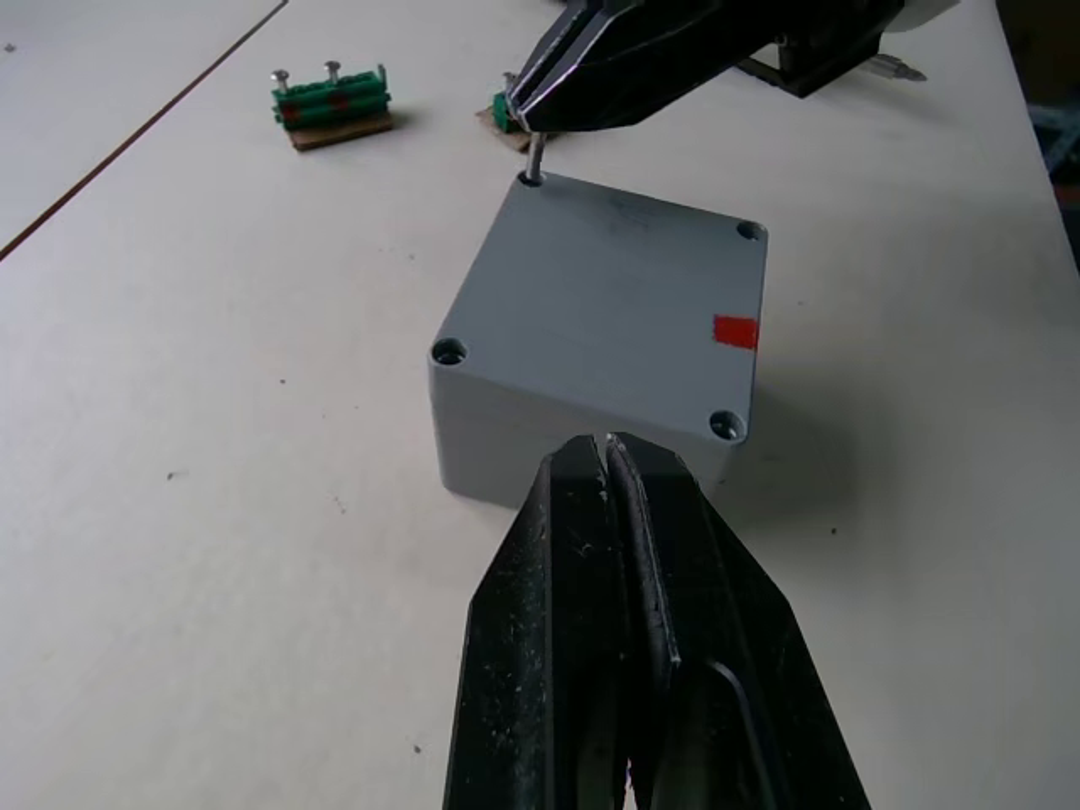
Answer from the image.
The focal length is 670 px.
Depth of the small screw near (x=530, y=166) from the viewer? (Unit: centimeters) It's 17.9 centimeters away.
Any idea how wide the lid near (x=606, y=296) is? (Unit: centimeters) It's about 6.9 centimeters across.
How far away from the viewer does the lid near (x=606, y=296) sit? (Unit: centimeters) The lid near (x=606, y=296) sits about 15.9 centimeters away.
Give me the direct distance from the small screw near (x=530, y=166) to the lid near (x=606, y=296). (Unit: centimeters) Just about 4.7 centimeters.
